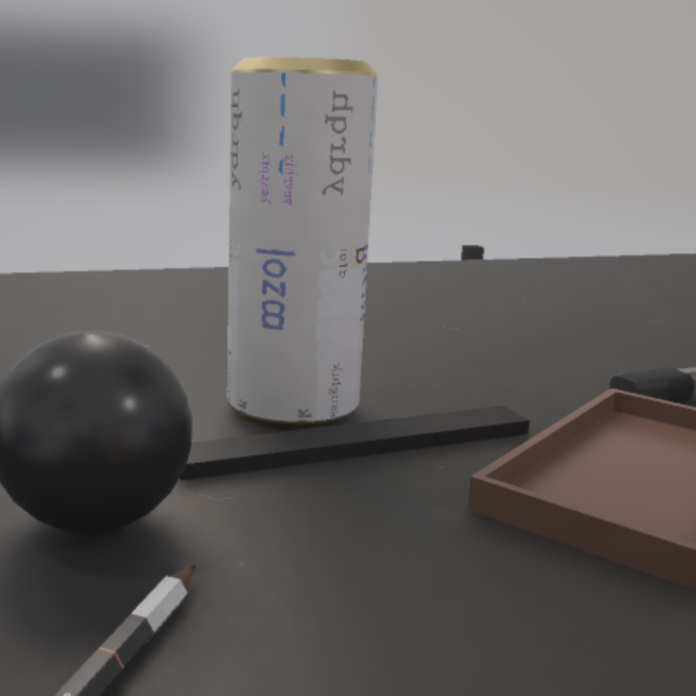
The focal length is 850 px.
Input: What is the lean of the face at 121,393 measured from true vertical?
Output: approximately 40 degrees
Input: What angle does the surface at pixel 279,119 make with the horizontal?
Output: approximately 90 degrees
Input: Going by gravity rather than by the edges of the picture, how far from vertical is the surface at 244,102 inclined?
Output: approximately 0 degrees
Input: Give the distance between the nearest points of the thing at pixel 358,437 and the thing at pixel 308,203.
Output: approximately 8mm
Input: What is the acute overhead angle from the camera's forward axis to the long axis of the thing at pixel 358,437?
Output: approximately 63 degrees
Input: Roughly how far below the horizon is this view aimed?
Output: approximately 16 degrees
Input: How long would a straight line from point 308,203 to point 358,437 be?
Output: approximately 84mm
